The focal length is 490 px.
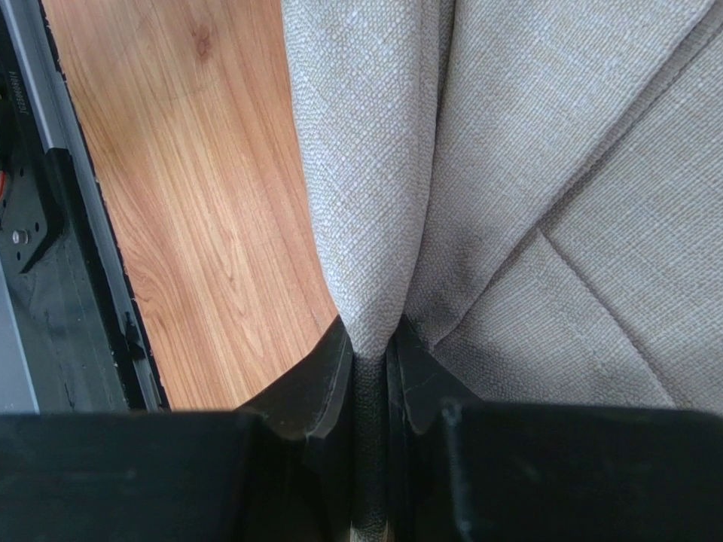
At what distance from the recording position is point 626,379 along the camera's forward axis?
0.376 ft

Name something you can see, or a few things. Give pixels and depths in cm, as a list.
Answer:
- napkin (596, 170): 11.6 cm

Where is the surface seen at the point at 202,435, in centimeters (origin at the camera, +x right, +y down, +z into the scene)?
(-1.1, 1.1, 3.4)

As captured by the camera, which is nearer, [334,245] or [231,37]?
[334,245]

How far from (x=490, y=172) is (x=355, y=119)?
39mm

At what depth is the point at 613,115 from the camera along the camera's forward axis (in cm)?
11.1

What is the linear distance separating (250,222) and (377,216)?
0.292ft

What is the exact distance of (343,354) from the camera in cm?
10.7

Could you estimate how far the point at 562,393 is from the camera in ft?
0.407

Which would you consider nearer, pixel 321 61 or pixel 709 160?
pixel 709 160

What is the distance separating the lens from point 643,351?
11.3 centimetres

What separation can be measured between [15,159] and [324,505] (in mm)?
352

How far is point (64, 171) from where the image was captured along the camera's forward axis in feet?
0.994

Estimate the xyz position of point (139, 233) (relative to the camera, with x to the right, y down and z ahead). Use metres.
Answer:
(-0.114, -0.019, 0.251)

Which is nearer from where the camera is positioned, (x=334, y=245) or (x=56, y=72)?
(x=334, y=245)

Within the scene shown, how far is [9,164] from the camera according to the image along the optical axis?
32.1cm

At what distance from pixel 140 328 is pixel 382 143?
0.204m

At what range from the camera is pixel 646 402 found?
0.112m
